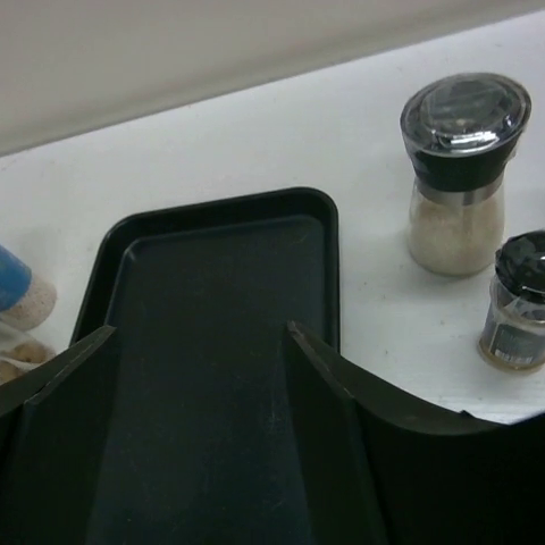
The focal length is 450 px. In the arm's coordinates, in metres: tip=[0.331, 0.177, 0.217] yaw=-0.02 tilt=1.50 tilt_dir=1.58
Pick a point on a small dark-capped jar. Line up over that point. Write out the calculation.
Small dark-capped jar: pixel (529, 301)
Where the gripper would land: (323, 465)
Error right in the picture: about 0.124 m
Error up in the picture: about 0.039 m
Picture right, in the arm's axes = (cos(yaw), sin(yaw)) = (cos(-0.02), sin(-0.02)) = (1.000, -0.020)
Picture up, in the arm's axes = (-sin(yaw), cos(yaw)) = (0.020, 1.000)
Move = error right * picture right + error up * picture up = 0.124 * (1.000, -0.020) + 0.039 * (0.020, 1.000) = (0.125, 0.037) m
New position = tip + move = (0.331, 0.177) + (0.125, 0.037) = (0.456, 0.214) m
Distance to move = sqrt(0.125^2 + 0.037^2) = 0.130 m
Already lined up (within 0.02 m)? 0.130 >= 0.02, so no
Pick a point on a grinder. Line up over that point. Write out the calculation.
Grinder: pixel (458, 170)
Where the gripper would land: (323, 465)
Error right in the picture: about 0.115 m
Error up in the picture: about 0.115 m
Picture right, in the arm's axes = (cos(yaw), sin(yaw)) = (cos(-0.02), sin(-0.02)) = (1.000, -0.020)
Picture up, in the arm's axes = (-sin(yaw), cos(yaw)) = (0.020, 1.000)
Move = error right * picture right + error up * picture up = 0.115 * (1.000, -0.020) + 0.115 * (0.020, 1.000) = (0.117, 0.113) m
New position = tip + move = (0.331, 0.177) + (0.117, 0.113) = (0.448, 0.290) m
Distance to move = sqrt(0.117^2 + 0.113^2) = 0.163 m
Already lined up (within 0.02 m)? 0.163 >= 0.02, so no
